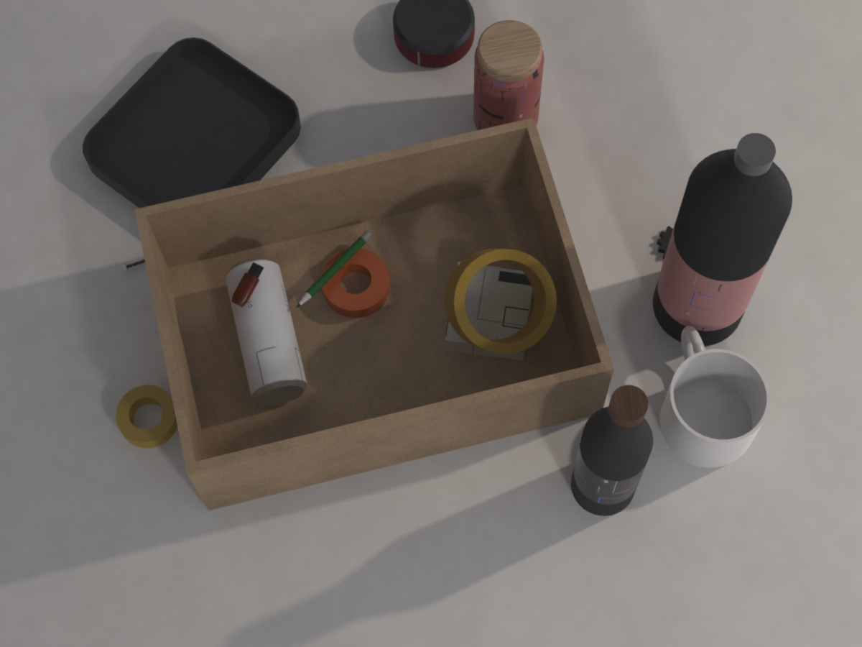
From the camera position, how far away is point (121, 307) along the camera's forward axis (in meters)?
1.478

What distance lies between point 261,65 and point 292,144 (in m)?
0.101

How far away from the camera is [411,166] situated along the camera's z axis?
142.3 centimetres

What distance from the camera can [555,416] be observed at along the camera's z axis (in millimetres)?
1401

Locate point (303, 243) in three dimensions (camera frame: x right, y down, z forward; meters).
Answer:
(-0.127, -0.080, 1.498)

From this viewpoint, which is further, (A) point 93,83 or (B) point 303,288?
(A) point 93,83

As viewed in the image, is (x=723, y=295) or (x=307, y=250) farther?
(x=307, y=250)

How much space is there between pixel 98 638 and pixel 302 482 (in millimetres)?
229

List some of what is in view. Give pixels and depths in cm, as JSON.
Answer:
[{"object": "pen", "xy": [335, 267], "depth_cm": 144.9}, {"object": "bottle", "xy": [722, 240], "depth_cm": 124.0}]

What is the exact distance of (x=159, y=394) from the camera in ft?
4.668

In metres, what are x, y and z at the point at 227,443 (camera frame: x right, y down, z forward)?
(-0.192, 0.113, 1.420)

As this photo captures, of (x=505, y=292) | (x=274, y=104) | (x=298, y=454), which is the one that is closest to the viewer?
(x=298, y=454)

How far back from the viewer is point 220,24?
1.599 m

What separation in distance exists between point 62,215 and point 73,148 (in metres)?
0.076

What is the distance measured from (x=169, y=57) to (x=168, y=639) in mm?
601

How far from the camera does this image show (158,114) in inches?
61.25

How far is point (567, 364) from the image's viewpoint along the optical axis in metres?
1.445

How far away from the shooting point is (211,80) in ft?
5.151
